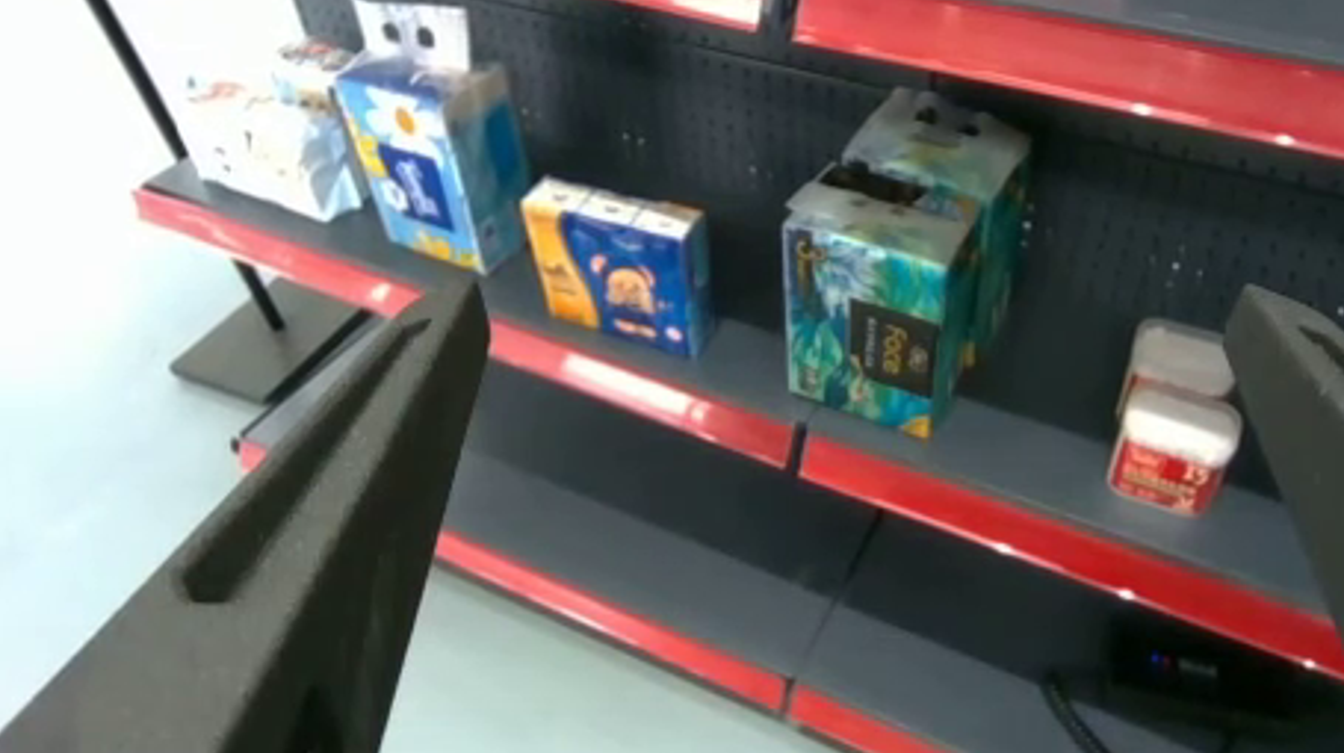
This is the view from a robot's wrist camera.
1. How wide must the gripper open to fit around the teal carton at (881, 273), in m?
0.138 m
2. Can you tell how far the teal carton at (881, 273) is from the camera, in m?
It's roughly 0.698 m from the lens.
